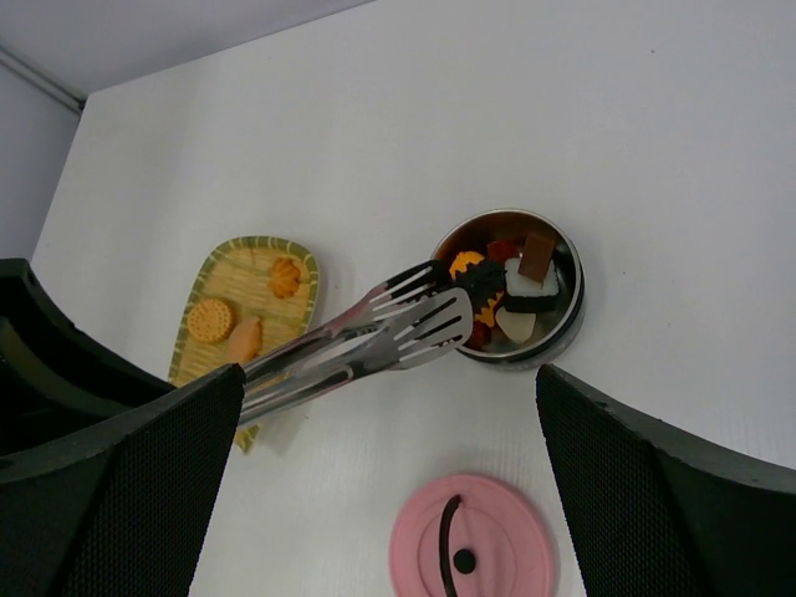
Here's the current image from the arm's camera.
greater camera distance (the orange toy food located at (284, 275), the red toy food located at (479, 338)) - the orange toy food
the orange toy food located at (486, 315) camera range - 39 centimetres
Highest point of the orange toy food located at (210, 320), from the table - 4 centimetres
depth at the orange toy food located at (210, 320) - 52 centimetres
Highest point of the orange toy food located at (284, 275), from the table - 3 centimetres
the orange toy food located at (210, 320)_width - 5 centimetres
